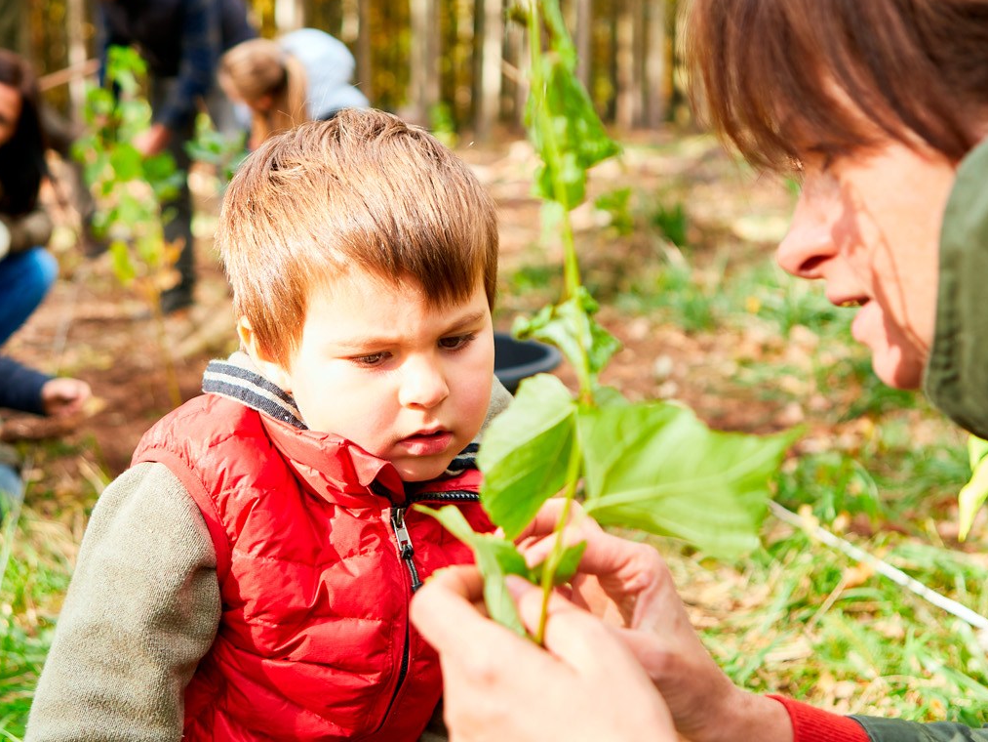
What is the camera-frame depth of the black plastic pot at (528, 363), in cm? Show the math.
Opposite edges: (494, 359), (561, 359)
Physical span parallel to the image plane ≈ 21.0 cm
Span in the image = 561 - 494 = 67 px
Focal length ≈ 950 px
Depth = focal length × physical span / span in the image = 950 × 21.0 / 67 = 297.8 cm
